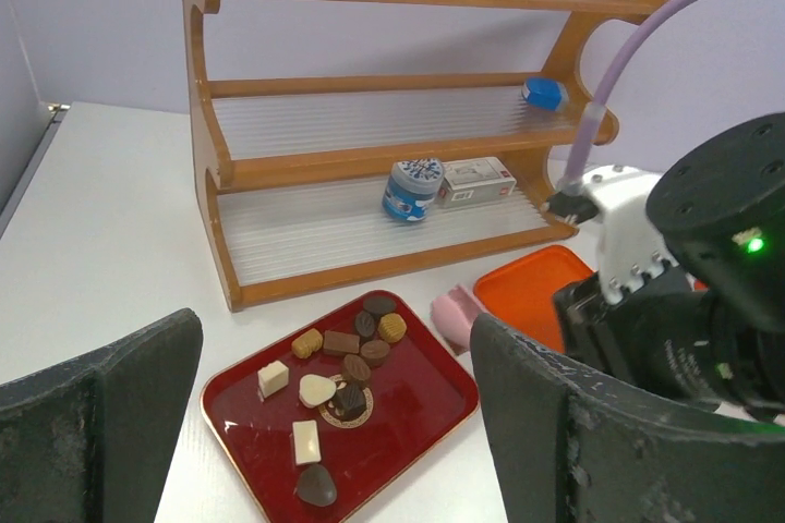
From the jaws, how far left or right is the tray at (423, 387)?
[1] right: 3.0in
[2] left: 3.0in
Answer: [1]
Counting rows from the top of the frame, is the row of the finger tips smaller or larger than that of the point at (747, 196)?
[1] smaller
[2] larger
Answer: [2]
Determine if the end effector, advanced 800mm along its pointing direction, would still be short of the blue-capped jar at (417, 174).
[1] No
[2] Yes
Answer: [1]
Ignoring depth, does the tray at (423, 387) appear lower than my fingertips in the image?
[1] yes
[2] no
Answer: [1]
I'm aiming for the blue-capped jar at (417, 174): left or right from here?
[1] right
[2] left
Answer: [1]
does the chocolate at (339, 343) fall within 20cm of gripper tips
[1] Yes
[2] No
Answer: [2]
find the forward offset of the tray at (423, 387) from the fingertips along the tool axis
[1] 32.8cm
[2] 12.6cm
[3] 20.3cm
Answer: [2]
